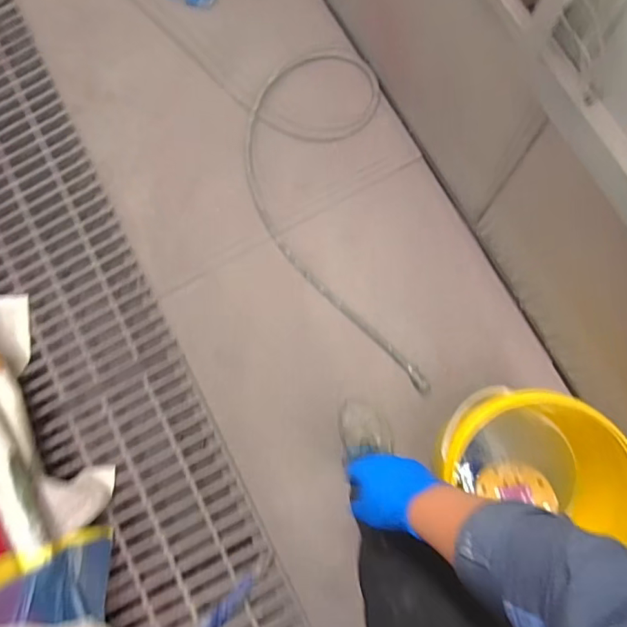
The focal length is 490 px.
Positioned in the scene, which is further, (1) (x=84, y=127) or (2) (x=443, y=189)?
(1) (x=84, y=127)

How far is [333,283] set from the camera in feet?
3.98

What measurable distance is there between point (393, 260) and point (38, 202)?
94.6 cm

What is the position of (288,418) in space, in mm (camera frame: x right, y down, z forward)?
(-58, 247, 1159)

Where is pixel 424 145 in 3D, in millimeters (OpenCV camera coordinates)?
(271, -412, 1208)

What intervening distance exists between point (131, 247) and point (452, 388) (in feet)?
2.85

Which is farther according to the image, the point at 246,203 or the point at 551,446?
the point at 246,203

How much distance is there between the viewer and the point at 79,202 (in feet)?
4.25

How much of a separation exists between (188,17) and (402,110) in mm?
632

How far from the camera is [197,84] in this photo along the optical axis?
1.31 meters

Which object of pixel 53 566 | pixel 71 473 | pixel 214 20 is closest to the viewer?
pixel 53 566

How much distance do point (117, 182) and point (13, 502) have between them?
0.79 meters

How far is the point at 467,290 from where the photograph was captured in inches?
45.68

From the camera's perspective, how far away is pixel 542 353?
1.13 meters

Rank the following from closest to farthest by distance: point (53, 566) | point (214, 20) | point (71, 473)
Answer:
point (53, 566) → point (71, 473) → point (214, 20)

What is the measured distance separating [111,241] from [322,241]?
549mm

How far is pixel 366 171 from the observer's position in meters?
1.26

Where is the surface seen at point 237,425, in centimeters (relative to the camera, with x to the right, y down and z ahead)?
(-18.2, 26.7, 117.4)

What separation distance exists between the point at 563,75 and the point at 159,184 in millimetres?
971

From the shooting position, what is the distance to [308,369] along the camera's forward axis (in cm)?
116.9

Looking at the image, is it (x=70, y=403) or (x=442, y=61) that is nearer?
(x=442, y=61)

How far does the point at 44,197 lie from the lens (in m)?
1.31

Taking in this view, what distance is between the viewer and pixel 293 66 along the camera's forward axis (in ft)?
4.19
